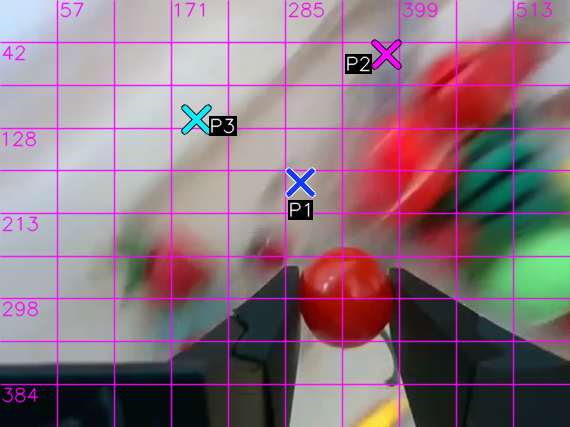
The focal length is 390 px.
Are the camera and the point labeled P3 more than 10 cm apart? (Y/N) Y
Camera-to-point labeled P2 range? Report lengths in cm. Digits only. 26.2
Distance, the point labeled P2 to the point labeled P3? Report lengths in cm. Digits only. 13.9
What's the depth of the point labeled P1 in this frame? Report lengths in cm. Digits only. 22.8
